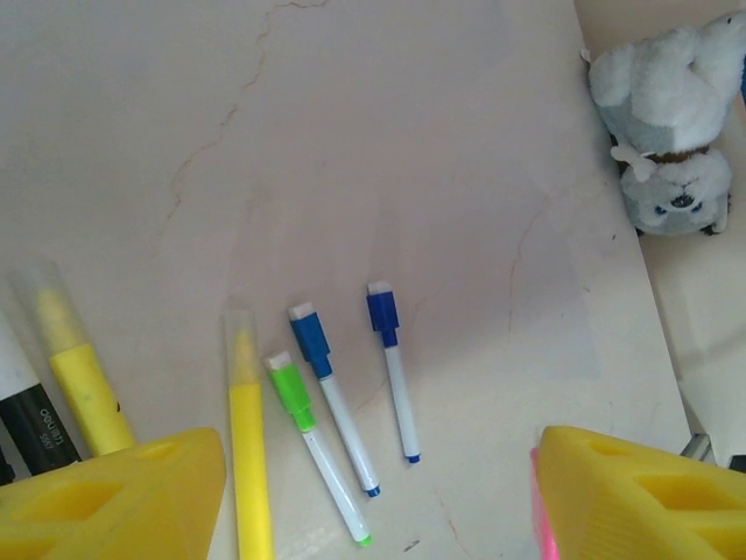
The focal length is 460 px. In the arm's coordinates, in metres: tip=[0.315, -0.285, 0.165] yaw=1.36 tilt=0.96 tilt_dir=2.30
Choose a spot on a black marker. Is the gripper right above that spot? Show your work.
Black marker: at (29, 417)
Where the gripper would land: (168, 429)
Gap right in the picture ~ -0.052 m
Gap up in the picture ~ 0.006 m
Picture right, in the arm's axes = (cos(yaw), sin(yaw)) = (cos(1.36), sin(1.36)) = (0.209, 0.978)
Picture up, in the arm's axes = (-sin(yaw), cos(yaw)) = (-0.978, 0.209)
Move = gap right * picture right + gap up * picture up = -0.052 * (0.209, 0.978) + 0.006 * (-0.978, 0.209) = (-0.017, -0.050) m
New position = tip + move = (0.315, -0.285) + (-0.017, -0.050) = (0.298, -0.335) m
Distance to move = sqrt((-0.017)**2 + (-0.050)**2) = 0.053 m
Lined up (within 0.02 m)? 0.053 >= 0.02, so no
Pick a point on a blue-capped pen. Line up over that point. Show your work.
Blue-capped pen: at (304, 320)
Where the gripper would land: (168, 429)
Gap right in the picture ~ 0.060 m
Gap up in the picture ~ 0.055 m
Picture right, in the arm's axes = (cos(yaw), sin(yaw)) = (cos(1.36), sin(1.36)) = (0.209, 0.978)
Picture up, in the arm's axes = (-sin(yaw), cos(yaw)) = (-0.978, 0.209)
Move = gap right * picture right + gap up * picture up = 0.060 * (0.209, 0.978) + 0.055 * (-0.978, 0.209) = (-0.041, 0.070) m
New position = tip + move = (0.315, -0.285) + (-0.041, 0.070) = (0.274, -0.215) m
Distance to move = sqrt((-0.041)**2 + 0.070**2) = 0.081 m
Lined up before moving (within 0.02 m)? 0.081 >= 0.02, so no
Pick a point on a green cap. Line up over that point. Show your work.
Green cap: at (286, 378)
Where the gripper would land: (168, 429)
Gap right in the picture ~ 0.050 m
Gap up in the picture ~ 0.024 m
Picture right, in the arm's axes = (cos(yaw), sin(yaw)) = (cos(1.36), sin(1.36)) = (0.209, 0.978)
Picture up, in the arm's axes = (-sin(yaw), cos(yaw)) = (-0.978, 0.209)
Move = gap right * picture right + gap up * picture up = 0.050 * (0.209, 0.978) + 0.024 * (-0.978, 0.209) = (-0.013, 0.054) m
New position = tip + move = (0.315, -0.285) + (-0.013, 0.054) = (0.302, -0.231) m
Distance to move = sqrt((-0.013)**2 + 0.054**2) = 0.056 m
Lined up before moving (within 0.02 m)? 0.056 >= 0.02, so no
